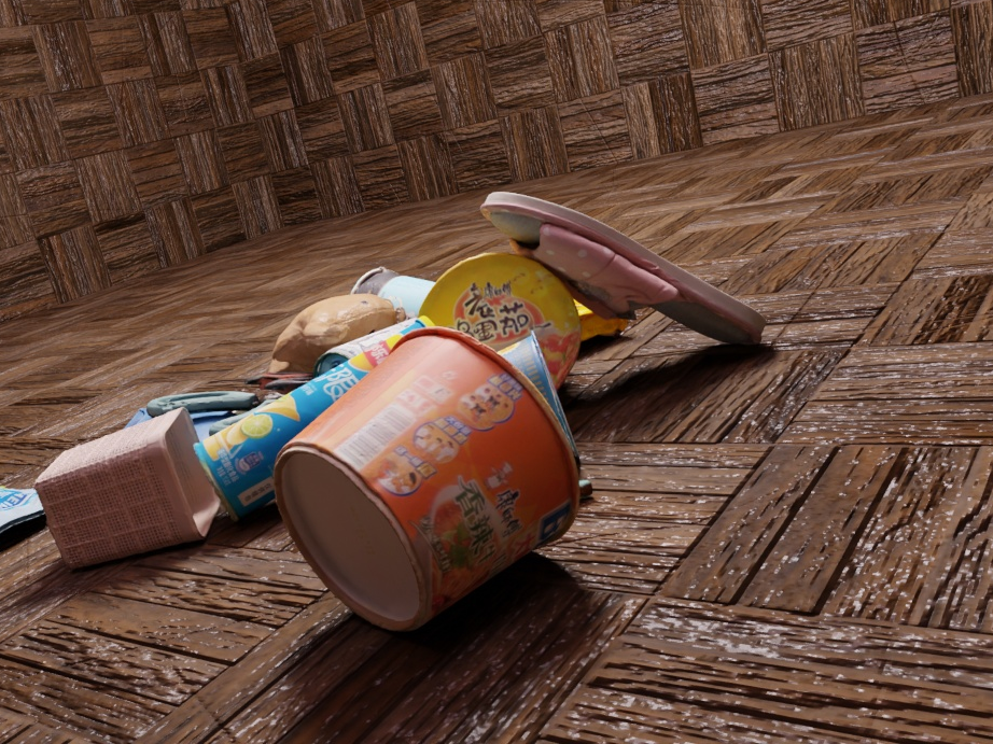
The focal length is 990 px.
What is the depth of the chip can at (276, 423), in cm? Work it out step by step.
Edges: (198, 460), (427, 324)
Physical size across the line of sight ≈ 21.0 cm
Size in pixels = √((427 − 198)² + (460 − 324)²) = 266 px
Depth = focal length × physical size ÷ size in pixels = 990 × 21.0 ÷ 266 = 78.2 cm
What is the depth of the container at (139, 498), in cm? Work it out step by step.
Edges: (47, 525), (205, 471)
Physical size across the line of sight ≈ 13.1 cm
Size in pixels = √((205 − 47)² + (525 − 471)²) = 167 px
Depth = focal length × physical size ÷ size in pixels = 990 × 13.1 ÷ 167 = 77.7 cm
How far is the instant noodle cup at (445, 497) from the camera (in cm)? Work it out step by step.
Edges: (322, 580), (534, 385)
Physical size across the line of sight ≈ 16.3 cm
Size in pixels = √((534 − 322)² + (580 − 385)²) = 288 px
Depth = focal length × physical size ÷ size in pixels = 990 × 16.3 ÷ 288 = 56.0 cm
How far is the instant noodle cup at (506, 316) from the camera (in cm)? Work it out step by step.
Edges: (438, 278), (580, 346)
Physical size across the line of sight ≈ 14.0 cm
Size in pixels = √((580 − 438)² + (346 − 278)²) = 157 px
Depth = focal length × physical size ÷ size in pixels = 990 × 14.0 ÷ 157 = 88.3 cm
